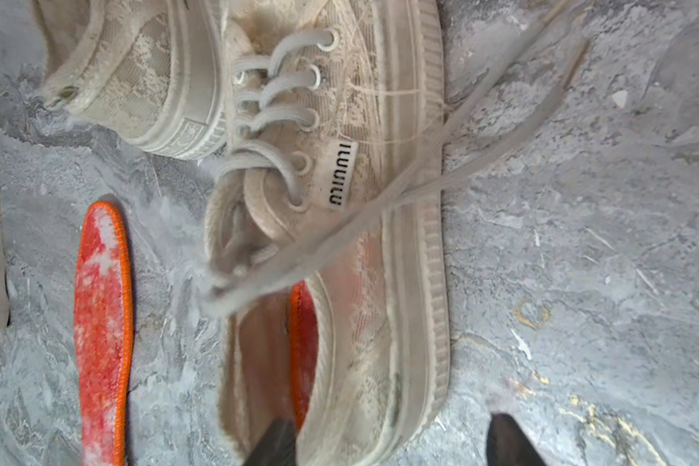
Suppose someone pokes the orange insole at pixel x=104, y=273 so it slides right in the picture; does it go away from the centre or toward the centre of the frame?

toward the centre

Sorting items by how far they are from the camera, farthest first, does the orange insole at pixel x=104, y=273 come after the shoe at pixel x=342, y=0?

no

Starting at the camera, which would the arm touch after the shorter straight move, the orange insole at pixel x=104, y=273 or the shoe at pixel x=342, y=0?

the shoe

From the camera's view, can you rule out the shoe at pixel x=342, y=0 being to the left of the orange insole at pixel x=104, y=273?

yes

